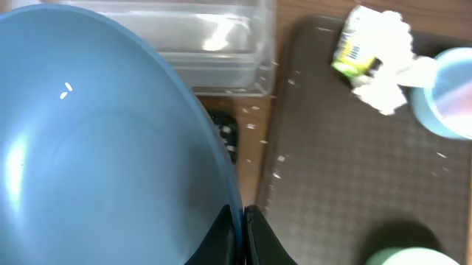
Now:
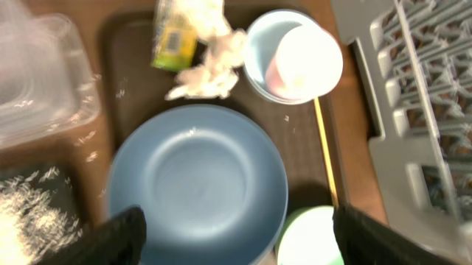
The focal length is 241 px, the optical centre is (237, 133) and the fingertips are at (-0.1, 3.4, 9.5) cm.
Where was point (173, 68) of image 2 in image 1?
[350, 74]
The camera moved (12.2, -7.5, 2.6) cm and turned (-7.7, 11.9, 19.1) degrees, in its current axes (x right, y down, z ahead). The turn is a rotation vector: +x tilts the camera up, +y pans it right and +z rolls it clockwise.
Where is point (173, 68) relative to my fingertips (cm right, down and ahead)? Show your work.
Same point in image 1: (350, 74)
Lens distortion: small
Corrected for the turn = (350, 74) rotated by (7.7, -11.9, -19.1) degrees = (269, 18)
Disparity in x = 269 − 173 = 96 px
Pixels from centre = 269 − 237 = 32 px
Depth = (focal length × move right − pixels from centre × move ahead) ÷ disparity = (241 × 12.2 − 32 × 2.6) ÷ 96 = (2940.2 − 83.2) ÷ 96 = 2857 ÷ 96 = 29.8 cm
Right of the camera = (x − centre x) × depth ÷ focal length = (173 − 237) × 29.8 ÷ 241 = -7.9 cm
Down from the camera = (y − centre y) × depth ÷ focal length = (68 − 133) × 29.8 ÷ 241 = -8.0 cm
Offset = (right, down, depth) − fingertips = (-7.9, -8.0, 29.8) − (-0.1, 3.4, 9.5) = (-7.8, -11.4, 20.3) cm
Is that point where the fingertips would close? no
